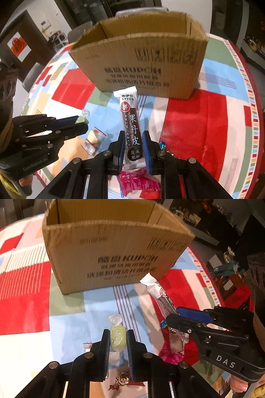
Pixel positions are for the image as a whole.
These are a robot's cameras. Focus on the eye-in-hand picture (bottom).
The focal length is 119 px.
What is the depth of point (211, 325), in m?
0.27
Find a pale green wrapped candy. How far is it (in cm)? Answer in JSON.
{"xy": [118, 337], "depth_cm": 10.9}
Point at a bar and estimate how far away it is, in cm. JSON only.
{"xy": [159, 295], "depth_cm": 14.8}
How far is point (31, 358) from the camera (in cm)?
15.6
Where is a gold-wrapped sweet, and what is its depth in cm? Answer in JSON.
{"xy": [123, 378], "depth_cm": 16.5}
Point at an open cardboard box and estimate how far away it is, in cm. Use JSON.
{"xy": [116, 253], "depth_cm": 15.4}
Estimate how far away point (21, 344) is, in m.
0.16
